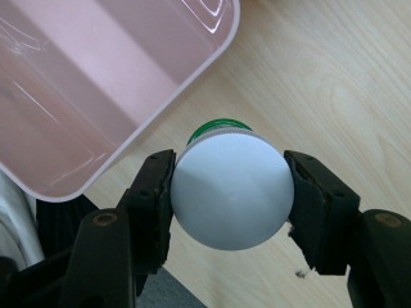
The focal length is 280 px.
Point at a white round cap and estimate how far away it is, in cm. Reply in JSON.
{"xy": [230, 189], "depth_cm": 8.6}
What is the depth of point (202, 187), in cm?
8.6
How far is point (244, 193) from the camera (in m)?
0.086
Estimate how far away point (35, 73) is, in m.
0.268
